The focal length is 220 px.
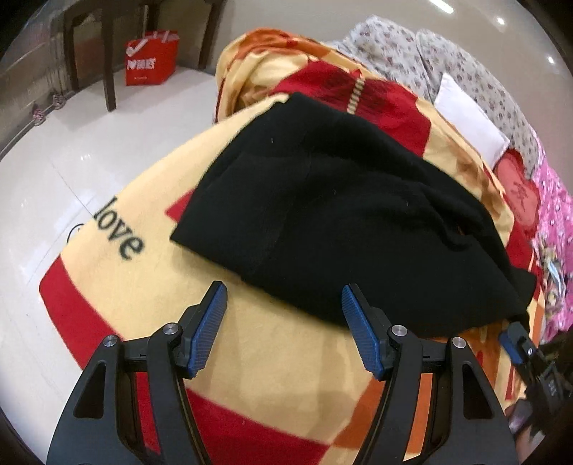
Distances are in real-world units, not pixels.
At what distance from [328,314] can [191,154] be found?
0.535 feet

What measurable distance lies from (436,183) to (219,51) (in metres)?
1.693

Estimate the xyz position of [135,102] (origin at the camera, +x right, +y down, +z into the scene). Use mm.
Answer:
(-864, -771, 901)

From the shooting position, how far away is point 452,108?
1.741 ft

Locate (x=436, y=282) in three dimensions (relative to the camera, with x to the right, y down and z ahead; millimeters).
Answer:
(139, 44, 163)

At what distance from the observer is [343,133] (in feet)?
0.572

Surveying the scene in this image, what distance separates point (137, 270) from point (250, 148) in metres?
0.110

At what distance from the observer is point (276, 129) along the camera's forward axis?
15.4cm

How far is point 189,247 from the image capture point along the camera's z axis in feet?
0.370

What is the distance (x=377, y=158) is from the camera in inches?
7.45

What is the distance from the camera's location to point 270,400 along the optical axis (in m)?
0.100

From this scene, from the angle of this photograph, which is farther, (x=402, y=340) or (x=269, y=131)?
(x=269, y=131)

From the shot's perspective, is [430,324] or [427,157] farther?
[427,157]

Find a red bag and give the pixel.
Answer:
[150, 57]

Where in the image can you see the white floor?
(72,161)

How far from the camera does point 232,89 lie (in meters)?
0.353

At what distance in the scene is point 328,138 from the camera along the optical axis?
172 millimetres

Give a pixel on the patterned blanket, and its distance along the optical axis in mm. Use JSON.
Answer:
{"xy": [286, 375], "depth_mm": 110}

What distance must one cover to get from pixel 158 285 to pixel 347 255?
12.5 cm
